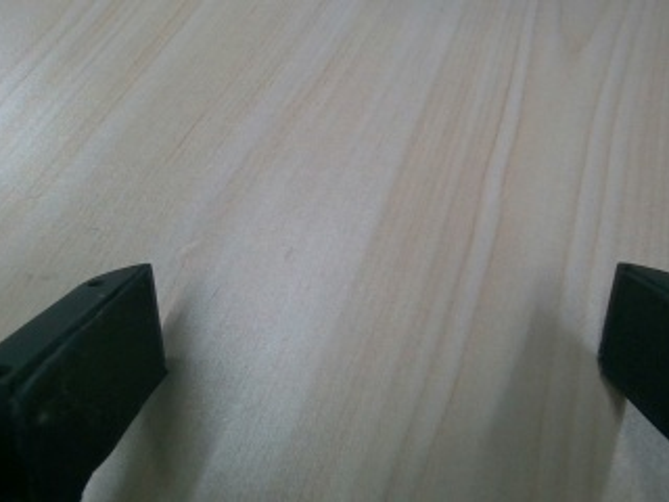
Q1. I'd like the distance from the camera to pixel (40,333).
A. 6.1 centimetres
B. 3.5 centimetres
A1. A. 6.1 centimetres

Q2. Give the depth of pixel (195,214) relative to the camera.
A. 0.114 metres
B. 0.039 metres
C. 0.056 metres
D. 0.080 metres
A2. A. 0.114 metres

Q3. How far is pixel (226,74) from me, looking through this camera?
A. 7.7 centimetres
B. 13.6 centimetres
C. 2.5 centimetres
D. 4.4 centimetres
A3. B. 13.6 centimetres

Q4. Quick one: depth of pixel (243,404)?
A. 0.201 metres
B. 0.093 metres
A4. B. 0.093 metres

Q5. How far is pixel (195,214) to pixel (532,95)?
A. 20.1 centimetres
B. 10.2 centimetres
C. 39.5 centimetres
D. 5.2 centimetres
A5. B. 10.2 centimetres

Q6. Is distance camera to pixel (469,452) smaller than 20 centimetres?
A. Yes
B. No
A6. A. Yes

